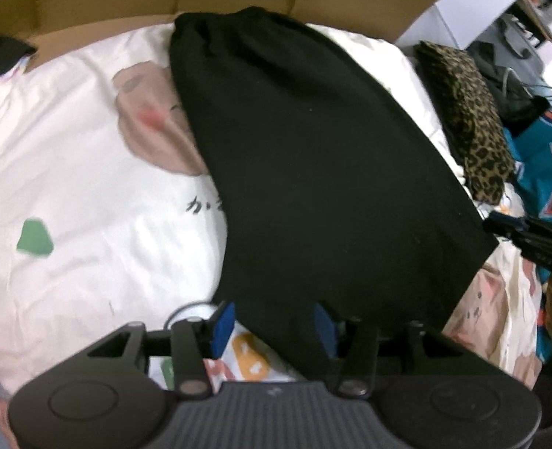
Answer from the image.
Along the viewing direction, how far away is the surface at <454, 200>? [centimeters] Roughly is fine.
34 cm
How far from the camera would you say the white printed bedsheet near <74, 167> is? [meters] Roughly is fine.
0.21 m
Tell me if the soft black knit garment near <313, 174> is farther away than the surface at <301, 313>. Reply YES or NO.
YES
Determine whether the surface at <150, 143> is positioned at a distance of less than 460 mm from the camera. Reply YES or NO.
YES
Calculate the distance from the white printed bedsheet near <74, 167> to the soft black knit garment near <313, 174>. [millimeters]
252 mm
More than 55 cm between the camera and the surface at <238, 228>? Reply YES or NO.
NO
